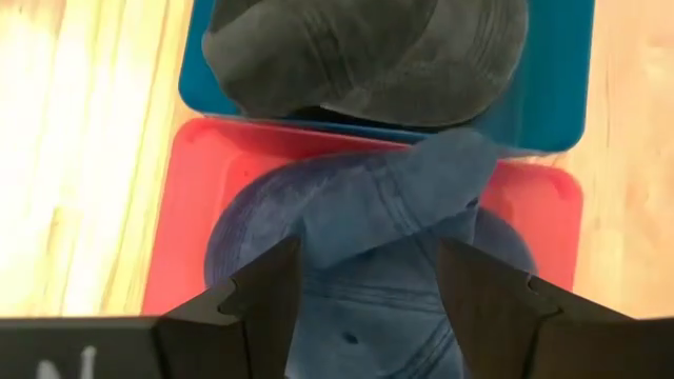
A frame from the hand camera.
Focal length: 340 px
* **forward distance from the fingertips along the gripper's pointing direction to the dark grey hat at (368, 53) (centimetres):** 11
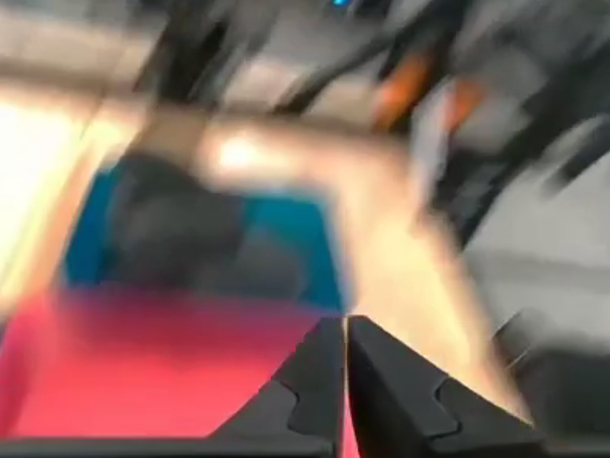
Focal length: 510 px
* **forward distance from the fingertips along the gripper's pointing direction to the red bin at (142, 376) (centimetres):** 28
